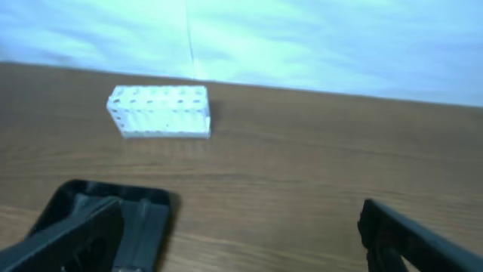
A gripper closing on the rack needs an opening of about 4 inches.
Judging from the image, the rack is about 7 inches long.
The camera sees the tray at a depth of 15 inches.
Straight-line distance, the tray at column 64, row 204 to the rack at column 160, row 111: 8 inches.
